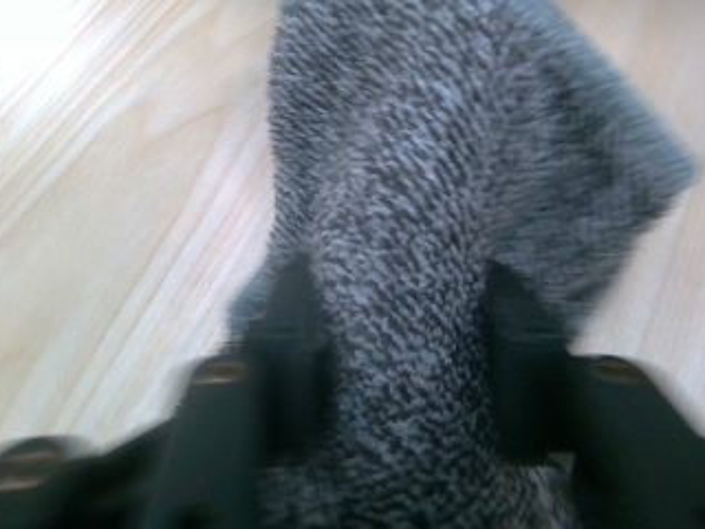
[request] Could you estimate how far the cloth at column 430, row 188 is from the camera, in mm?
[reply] 84
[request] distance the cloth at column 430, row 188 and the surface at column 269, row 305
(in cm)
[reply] 3.5
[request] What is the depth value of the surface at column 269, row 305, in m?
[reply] 0.084
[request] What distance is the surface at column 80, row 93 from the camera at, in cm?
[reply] 13.7
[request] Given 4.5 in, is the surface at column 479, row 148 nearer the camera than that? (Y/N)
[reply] Y
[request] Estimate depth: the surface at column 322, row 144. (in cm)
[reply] 9.3
